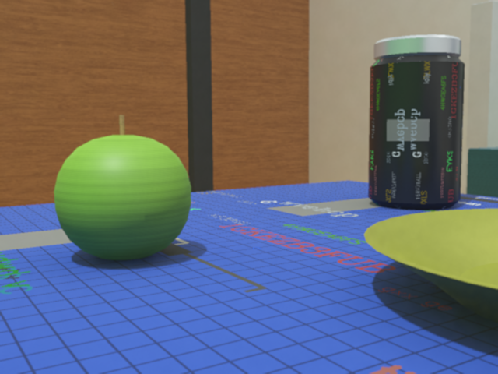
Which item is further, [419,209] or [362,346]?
[419,209]

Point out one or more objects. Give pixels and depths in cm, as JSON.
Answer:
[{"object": "jar", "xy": [416, 122], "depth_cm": 43.1}]

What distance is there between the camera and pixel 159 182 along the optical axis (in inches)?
10.42

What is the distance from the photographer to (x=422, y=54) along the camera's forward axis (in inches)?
16.91

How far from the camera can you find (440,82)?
42.7 centimetres

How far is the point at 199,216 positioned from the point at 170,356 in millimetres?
259

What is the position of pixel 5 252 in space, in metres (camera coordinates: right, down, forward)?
(-0.132, 0.036, 0.307)

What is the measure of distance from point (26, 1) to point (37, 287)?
335.4 centimetres

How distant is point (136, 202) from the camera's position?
0.259m

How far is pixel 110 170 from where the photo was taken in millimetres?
259

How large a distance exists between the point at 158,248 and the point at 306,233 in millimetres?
110

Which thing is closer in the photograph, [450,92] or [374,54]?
[450,92]

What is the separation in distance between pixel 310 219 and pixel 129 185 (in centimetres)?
17.9

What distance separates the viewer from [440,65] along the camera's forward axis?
1.398 ft

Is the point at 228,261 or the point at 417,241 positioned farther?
the point at 228,261

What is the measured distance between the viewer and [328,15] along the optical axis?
4.423m

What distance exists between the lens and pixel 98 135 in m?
3.525

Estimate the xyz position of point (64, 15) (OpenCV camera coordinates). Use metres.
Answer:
(-1.084, -1.006, 3.334)
